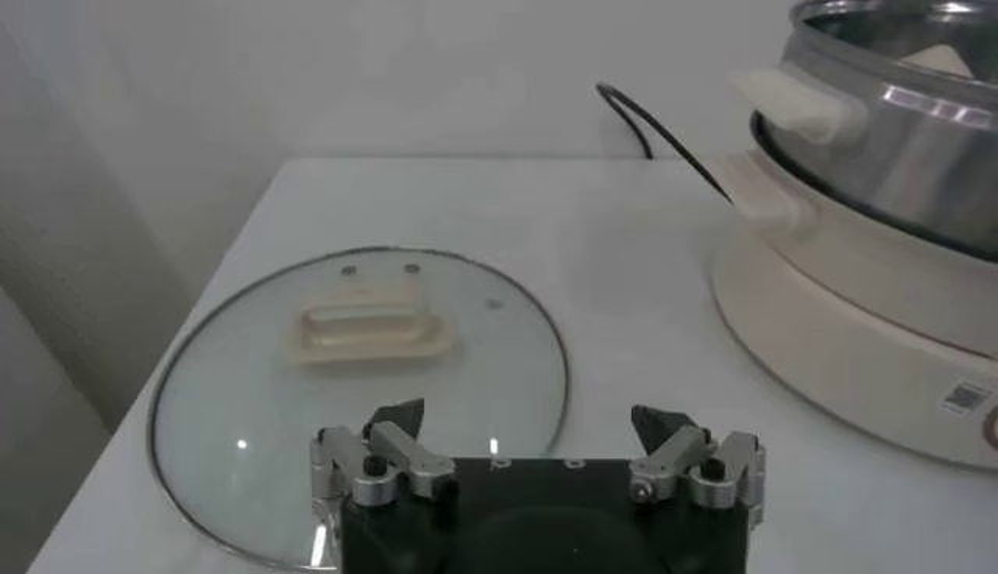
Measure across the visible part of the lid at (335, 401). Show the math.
Real size ≈ 27.8 cm
Opposite edges: (164, 489), (532, 300)
Apparent size = √((532 - 164)² + (489 - 300)²) = 414 px
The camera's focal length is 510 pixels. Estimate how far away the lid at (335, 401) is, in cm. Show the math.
Distance = focal length · real size / apparent size = 510 · 27.8 / 414 = 34.2 cm
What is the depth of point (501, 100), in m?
0.597
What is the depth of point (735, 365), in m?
0.391
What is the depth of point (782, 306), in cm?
35.4
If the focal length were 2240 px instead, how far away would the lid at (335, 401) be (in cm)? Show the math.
Distance = focal length · real size / apparent size = 2240 · 27.8 / 414 = 150.4 cm
